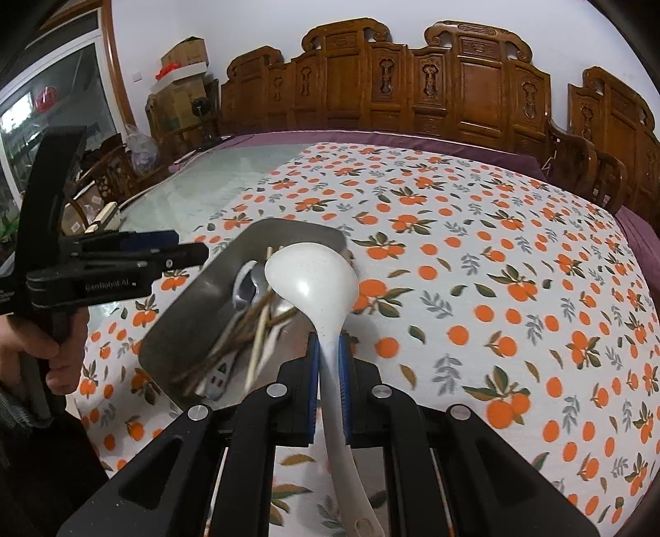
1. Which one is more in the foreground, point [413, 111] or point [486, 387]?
point [486, 387]
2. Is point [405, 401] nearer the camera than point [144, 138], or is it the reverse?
point [405, 401]
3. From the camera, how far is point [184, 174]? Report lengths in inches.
approximately 28.5in
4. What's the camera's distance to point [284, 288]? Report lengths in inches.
approximately 5.4in
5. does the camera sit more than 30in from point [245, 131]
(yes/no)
yes
